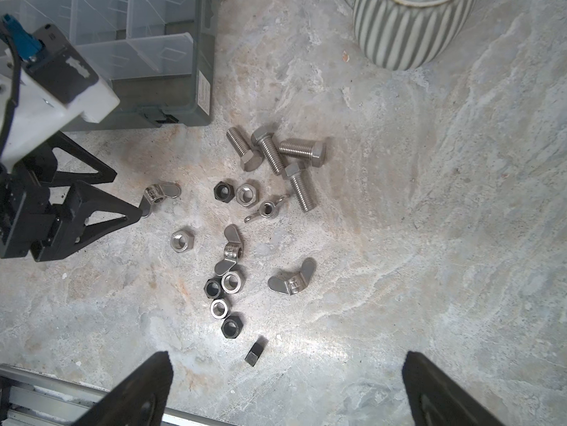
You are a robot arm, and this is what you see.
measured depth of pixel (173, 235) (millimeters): 285
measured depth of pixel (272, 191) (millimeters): 281
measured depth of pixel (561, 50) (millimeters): 238
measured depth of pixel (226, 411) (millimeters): 265
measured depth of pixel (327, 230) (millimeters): 264
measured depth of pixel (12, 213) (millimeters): 177
